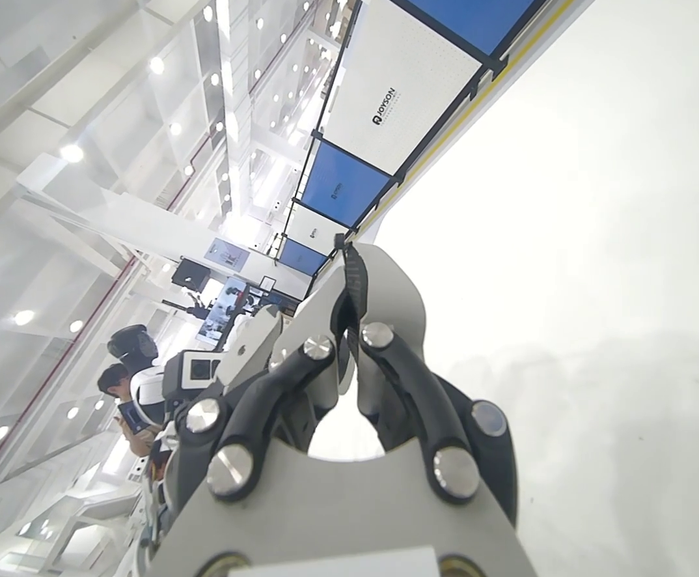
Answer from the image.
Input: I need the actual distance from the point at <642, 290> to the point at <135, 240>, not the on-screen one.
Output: 257.6in
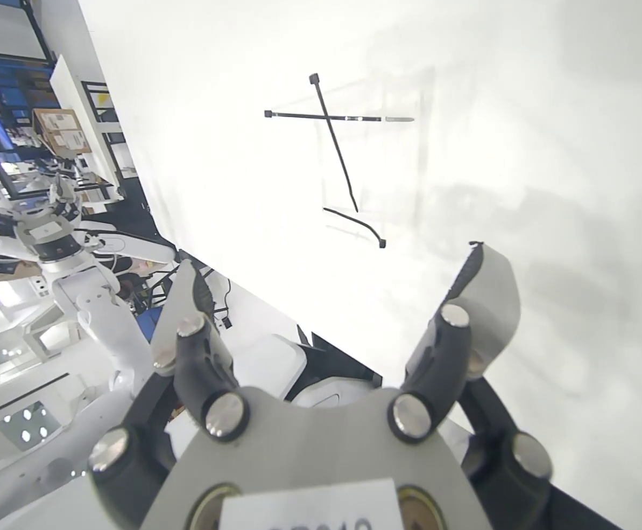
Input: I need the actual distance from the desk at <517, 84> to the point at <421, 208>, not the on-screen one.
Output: 3.0in
